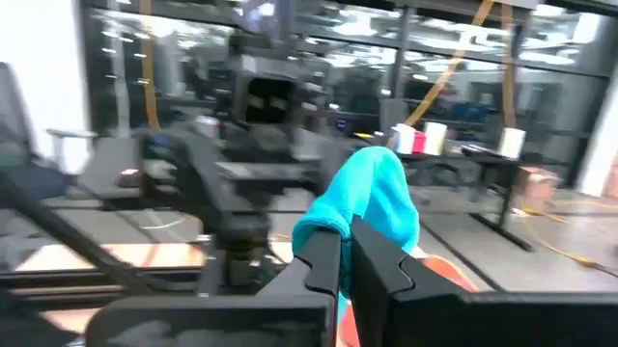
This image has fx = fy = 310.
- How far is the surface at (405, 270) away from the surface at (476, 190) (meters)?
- 4.823 meters
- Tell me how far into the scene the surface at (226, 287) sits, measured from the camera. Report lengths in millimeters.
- 506 millimeters
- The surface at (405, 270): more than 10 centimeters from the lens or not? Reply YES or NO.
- NO
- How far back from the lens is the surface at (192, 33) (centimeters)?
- 297.0 centimeters
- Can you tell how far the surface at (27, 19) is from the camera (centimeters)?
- 236.2 centimeters
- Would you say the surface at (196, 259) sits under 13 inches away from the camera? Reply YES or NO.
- NO
